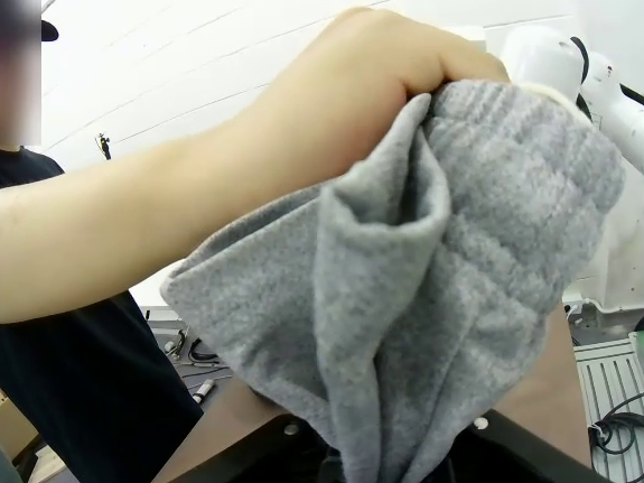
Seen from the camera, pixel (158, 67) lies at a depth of 1.89 m.
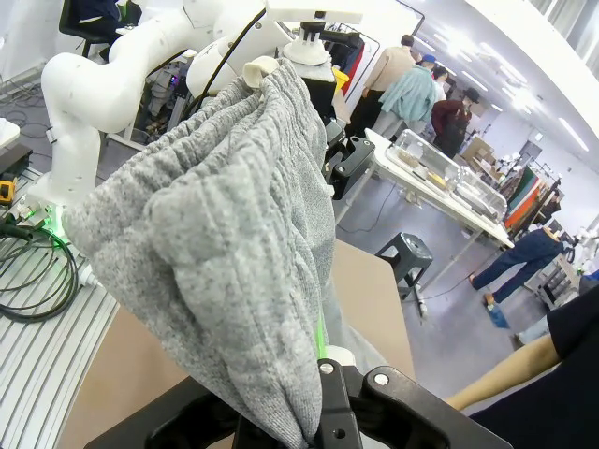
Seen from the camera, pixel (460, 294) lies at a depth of 3.03 m.
